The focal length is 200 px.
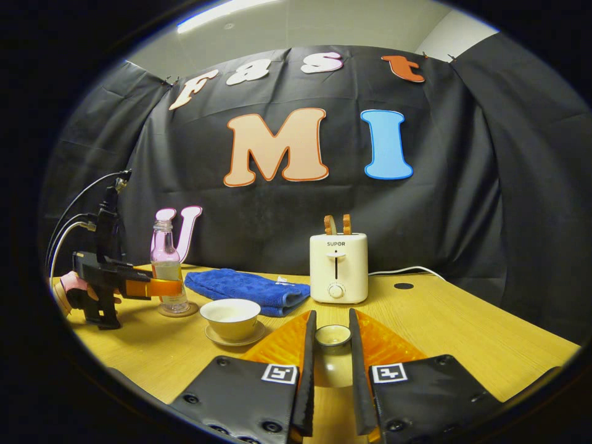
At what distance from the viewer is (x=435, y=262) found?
54.6 cm

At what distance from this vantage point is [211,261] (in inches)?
32.13

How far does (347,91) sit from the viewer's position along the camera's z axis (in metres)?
0.642

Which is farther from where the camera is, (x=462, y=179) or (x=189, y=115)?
(x=189, y=115)

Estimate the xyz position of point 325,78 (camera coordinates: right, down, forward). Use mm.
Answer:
(89, -741, 666)

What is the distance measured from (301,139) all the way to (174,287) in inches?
25.43

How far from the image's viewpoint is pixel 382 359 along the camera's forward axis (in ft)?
0.216

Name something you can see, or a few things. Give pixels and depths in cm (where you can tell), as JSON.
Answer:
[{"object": "bottle", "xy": [166, 271]}, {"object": "wooden table", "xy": [451, 327], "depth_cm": 20.3}, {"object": "small white teacup lid", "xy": [333, 336], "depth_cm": 11.2}]

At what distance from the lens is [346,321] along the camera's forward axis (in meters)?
0.319

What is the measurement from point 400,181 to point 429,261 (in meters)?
0.337

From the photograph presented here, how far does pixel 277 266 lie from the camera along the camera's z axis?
74.8 cm

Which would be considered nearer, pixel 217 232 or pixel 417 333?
pixel 417 333

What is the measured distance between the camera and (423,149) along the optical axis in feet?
1.835

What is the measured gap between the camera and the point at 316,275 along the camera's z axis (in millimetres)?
429

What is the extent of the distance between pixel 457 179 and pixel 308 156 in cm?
54.3

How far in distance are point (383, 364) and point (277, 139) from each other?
0.760 meters

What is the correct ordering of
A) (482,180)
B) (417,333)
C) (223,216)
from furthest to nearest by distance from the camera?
(223,216) > (482,180) > (417,333)

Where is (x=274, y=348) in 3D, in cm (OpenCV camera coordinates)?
(-1.6, 7.7, 8.7)
